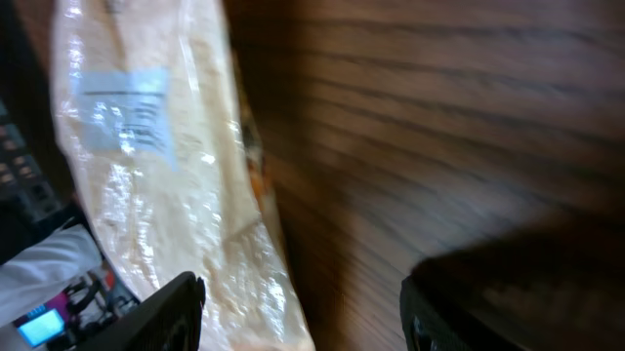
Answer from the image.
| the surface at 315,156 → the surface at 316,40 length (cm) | 3.5 |
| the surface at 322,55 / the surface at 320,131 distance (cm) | 2.2 |
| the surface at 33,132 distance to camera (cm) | 34.4 |
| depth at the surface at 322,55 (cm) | 8.5 |
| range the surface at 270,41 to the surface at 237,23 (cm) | 1.5 |
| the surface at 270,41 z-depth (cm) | 9.5 |
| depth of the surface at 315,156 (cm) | 10.3 |
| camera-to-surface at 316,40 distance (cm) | 8.4 |
